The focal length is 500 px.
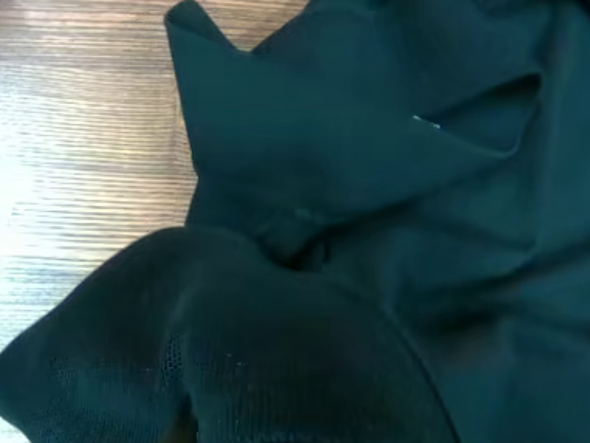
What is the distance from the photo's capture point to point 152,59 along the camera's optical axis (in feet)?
0.832

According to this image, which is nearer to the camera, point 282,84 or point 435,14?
point 282,84

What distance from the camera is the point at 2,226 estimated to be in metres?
0.231

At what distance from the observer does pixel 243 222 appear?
254 mm

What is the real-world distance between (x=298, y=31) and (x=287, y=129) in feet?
0.161

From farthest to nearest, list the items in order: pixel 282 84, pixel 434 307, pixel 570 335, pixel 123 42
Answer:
pixel 570 335, pixel 434 307, pixel 123 42, pixel 282 84

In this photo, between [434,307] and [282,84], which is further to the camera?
[434,307]

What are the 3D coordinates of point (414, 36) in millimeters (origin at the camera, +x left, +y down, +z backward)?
(-57, -91, -262)

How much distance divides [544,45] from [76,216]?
27.2 centimetres

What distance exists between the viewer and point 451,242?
0.283 meters

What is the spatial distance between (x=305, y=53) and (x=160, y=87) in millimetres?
76

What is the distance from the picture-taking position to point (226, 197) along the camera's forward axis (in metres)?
0.252

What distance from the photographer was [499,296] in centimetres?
29.6

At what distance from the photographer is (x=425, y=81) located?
259 mm

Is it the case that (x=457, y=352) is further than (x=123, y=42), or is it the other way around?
(x=457, y=352)

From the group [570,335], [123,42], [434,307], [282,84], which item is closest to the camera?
[282,84]

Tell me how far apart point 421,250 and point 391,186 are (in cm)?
4.9

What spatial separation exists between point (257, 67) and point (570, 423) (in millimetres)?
274

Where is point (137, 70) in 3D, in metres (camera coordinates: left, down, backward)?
(0.081, -0.077, -0.251)

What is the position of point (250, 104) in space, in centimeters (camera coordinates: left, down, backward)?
(2.1, -5.2, -22.7)

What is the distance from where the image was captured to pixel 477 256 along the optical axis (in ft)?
0.940

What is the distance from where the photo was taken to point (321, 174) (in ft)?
0.795

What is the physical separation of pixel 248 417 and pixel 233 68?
0.570 feet
